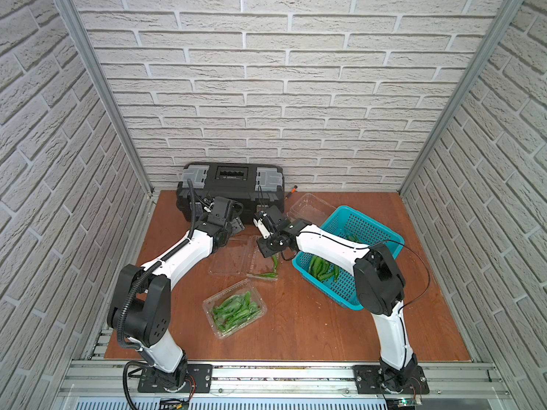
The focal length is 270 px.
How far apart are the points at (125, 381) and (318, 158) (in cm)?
102.0
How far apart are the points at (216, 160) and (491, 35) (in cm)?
97.9
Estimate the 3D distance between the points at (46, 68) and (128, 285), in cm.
61.8
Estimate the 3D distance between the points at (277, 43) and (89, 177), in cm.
71.5
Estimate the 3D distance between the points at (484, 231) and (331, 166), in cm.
58.7
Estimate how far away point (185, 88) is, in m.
0.914
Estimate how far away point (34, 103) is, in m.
0.628
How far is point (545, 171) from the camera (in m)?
0.634
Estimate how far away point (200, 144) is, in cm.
109.7
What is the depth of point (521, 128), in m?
0.695
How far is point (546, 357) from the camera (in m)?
0.635
